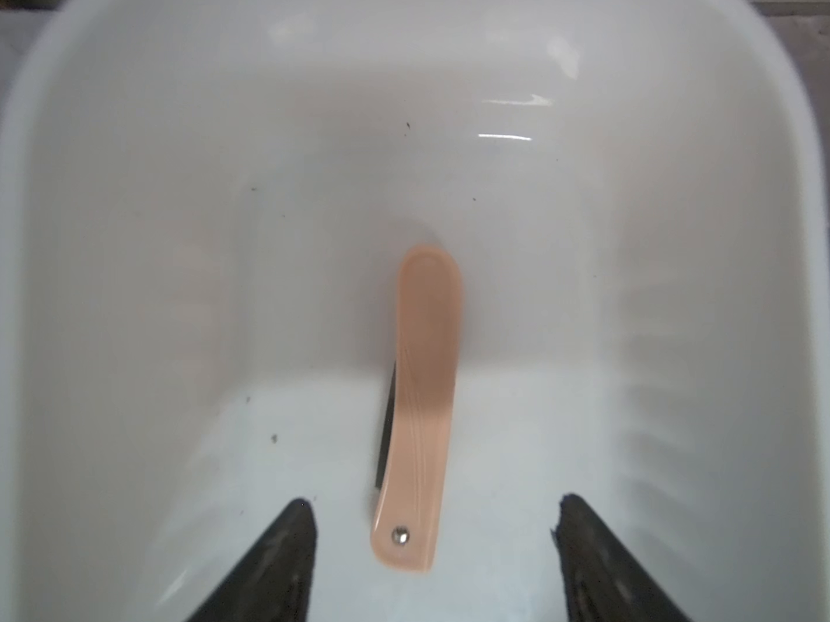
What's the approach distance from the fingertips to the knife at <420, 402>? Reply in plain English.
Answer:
Around 1.4 inches to go.
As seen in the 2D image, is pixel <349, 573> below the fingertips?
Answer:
Yes.
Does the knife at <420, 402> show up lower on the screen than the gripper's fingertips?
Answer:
No.
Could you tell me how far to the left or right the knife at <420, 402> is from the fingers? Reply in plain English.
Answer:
Probably 0.2 inches to the left.
